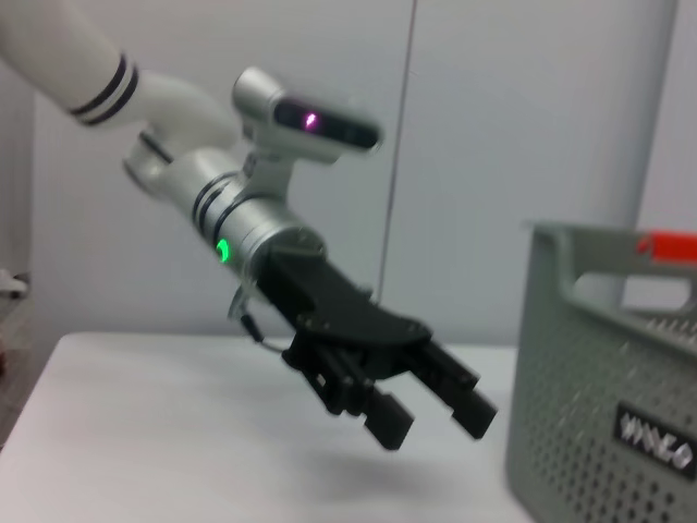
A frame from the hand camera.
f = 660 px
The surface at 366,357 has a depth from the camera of 40 centimetres.
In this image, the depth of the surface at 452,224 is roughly 86 centimetres.
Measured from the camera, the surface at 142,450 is 46 centimetres away.
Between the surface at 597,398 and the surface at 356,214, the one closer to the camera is the surface at 597,398.
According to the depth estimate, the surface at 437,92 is 82 centimetres from the camera.
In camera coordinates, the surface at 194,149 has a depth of 54 centimetres.
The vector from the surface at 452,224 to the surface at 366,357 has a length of 49 centimetres.
